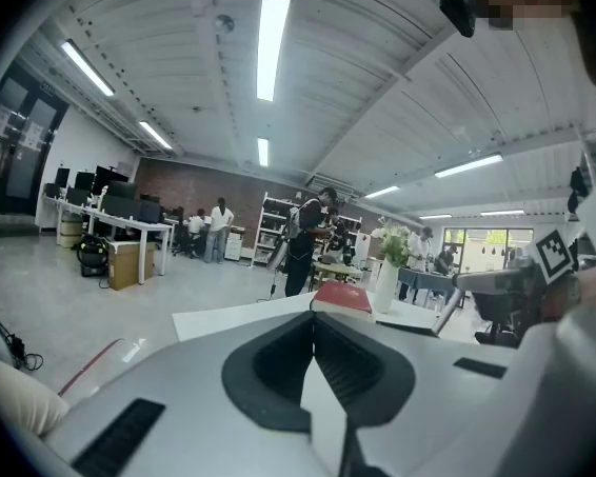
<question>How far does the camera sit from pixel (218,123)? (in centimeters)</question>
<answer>261.6cm.</answer>
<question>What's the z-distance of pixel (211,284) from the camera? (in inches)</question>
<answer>90.2in.</answer>
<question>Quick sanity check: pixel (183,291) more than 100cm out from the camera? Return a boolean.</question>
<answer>True</answer>
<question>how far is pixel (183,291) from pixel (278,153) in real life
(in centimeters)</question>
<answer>343.1cm.</answer>
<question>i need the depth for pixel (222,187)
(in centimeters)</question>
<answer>419.2cm.</answer>
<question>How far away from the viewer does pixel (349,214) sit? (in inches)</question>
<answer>176.5in.</answer>
